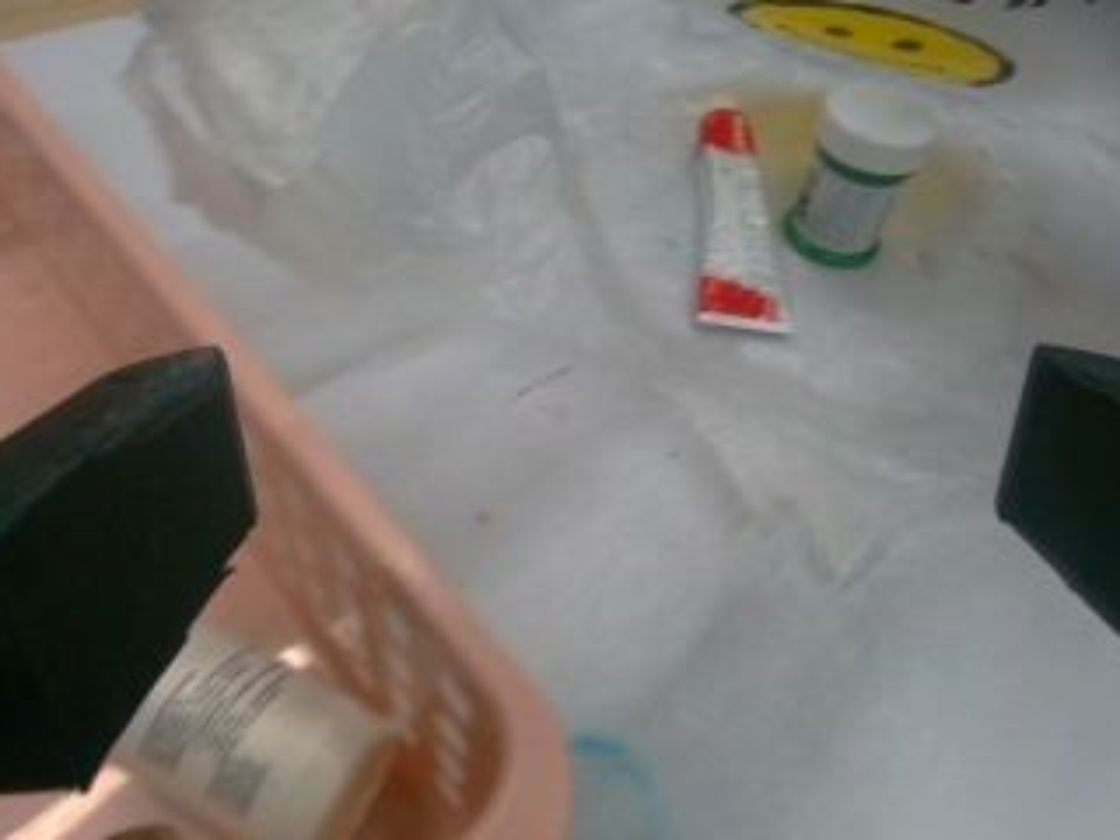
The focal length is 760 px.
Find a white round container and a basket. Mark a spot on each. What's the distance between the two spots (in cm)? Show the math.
White round container: at (880, 131), depth ≈ 25.7 cm
Basket: at (12, 288), depth ≈ 23.6 cm
Gap across the image ≈ 28.6 cm
Depth gap = 25.7 − 23.6 = 2.1 cm
Straight-line distance = √(gap across the image² + depth gap²) = √(28.6² + 2.1²) = 28.7 cm
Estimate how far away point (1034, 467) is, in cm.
7.4
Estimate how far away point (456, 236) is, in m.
0.274
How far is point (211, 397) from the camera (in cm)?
7.5
